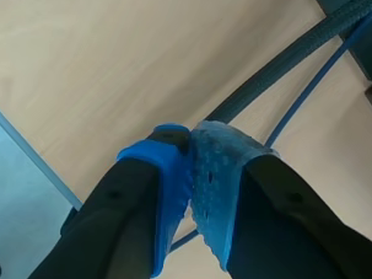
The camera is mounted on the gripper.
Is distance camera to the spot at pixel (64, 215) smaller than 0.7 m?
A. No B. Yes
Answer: A.
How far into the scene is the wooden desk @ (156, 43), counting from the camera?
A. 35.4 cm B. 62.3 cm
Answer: A.
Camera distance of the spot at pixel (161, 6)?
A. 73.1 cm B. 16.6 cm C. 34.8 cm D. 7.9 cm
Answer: C.
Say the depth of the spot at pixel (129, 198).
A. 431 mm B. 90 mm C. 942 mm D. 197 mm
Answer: B.
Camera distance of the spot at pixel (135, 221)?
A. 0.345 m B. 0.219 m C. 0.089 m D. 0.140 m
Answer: C.
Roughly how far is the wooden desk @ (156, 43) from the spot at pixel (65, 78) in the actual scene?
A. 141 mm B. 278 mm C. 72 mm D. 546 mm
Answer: C.
